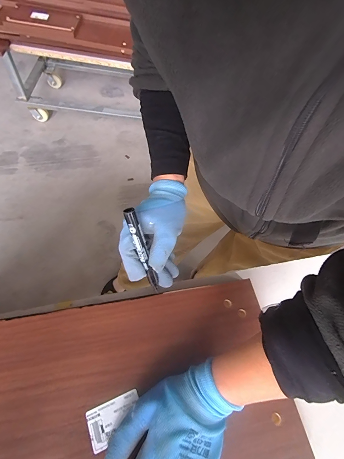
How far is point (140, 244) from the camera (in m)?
0.32
